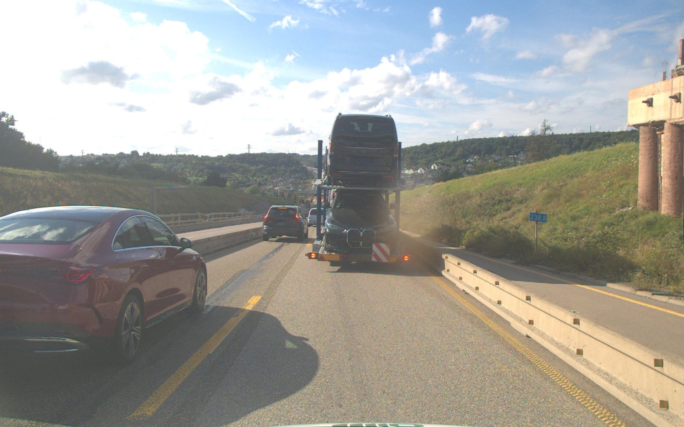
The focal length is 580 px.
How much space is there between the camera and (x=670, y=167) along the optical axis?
18.7 metres

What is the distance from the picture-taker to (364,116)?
47.4 ft

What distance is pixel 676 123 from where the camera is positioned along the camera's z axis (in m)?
18.2

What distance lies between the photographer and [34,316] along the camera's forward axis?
3.90m

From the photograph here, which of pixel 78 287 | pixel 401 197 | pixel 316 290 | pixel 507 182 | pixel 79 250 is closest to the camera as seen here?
pixel 78 287

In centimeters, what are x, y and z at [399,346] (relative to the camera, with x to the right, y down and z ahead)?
(59, 146, 647)

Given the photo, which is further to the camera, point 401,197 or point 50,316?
point 401,197

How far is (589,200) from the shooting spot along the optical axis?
25.1 m

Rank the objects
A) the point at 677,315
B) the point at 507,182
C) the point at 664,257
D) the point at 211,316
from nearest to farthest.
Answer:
the point at 211,316 < the point at 677,315 < the point at 664,257 < the point at 507,182

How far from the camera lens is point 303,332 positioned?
714 centimetres

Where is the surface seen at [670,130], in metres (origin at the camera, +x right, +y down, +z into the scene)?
(10.50, -2.47, 18.67)

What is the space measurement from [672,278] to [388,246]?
6.18 metres

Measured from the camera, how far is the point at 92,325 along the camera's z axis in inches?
176

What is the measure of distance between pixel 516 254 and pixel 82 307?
16.0m

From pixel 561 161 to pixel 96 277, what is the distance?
4936 centimetres

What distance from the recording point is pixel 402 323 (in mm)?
7698

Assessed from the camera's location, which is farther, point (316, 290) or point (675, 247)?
point (675, 247)

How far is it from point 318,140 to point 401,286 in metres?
7.03

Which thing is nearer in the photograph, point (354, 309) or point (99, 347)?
point (99, 347)

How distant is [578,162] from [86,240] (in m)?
43.9

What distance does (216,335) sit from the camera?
6.81 m

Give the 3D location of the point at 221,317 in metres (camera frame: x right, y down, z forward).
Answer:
(-1.75, 1.43, 8.02)

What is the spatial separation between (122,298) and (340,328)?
300 centimetres
